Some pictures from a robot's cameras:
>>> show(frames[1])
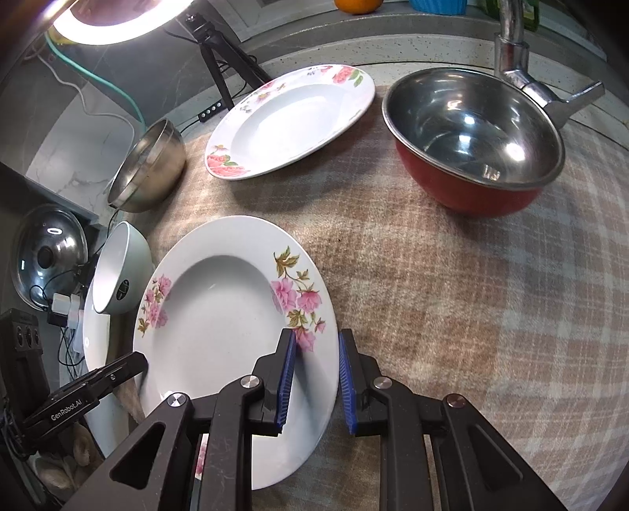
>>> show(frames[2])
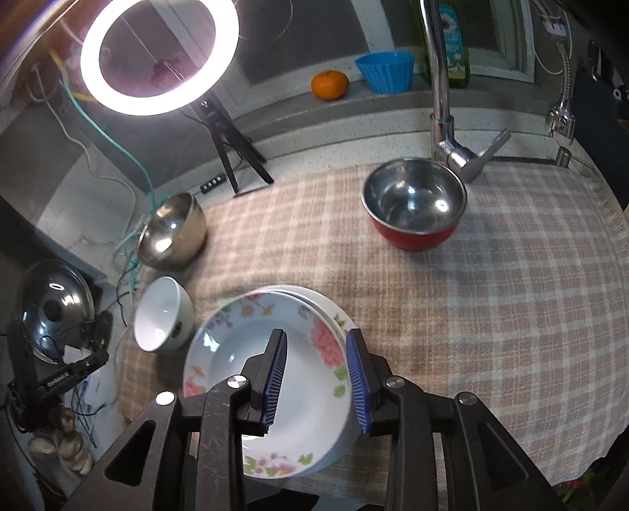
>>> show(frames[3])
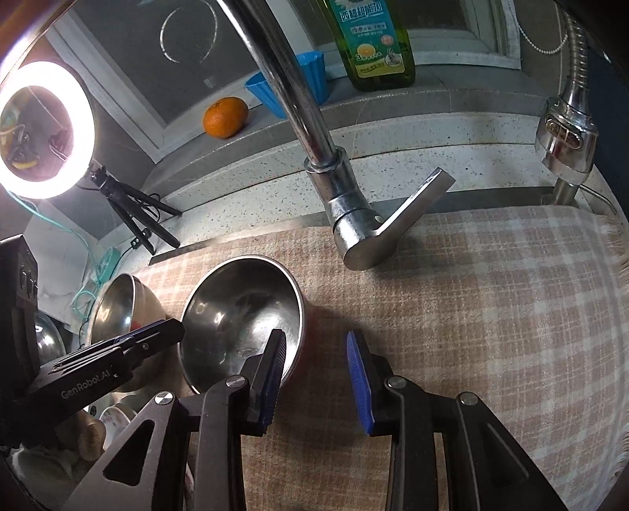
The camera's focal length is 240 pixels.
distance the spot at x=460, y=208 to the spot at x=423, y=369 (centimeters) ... 17.1
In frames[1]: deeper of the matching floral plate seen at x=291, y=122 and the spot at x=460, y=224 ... matching floral plate seen at x=291, y=122
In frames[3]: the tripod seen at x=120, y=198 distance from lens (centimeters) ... 28.7
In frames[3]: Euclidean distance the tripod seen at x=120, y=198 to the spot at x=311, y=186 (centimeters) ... 31.3
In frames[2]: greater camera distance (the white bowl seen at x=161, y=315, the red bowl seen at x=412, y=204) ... white bowl
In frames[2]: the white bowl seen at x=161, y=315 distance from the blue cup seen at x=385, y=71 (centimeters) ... 54.1
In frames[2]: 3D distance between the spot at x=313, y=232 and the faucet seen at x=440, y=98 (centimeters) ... 24.8
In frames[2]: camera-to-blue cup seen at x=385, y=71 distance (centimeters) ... 29.4
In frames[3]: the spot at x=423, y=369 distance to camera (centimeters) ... 15.1
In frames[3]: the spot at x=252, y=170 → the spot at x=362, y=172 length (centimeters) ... 16.8
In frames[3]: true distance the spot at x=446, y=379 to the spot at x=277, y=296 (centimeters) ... 13.9
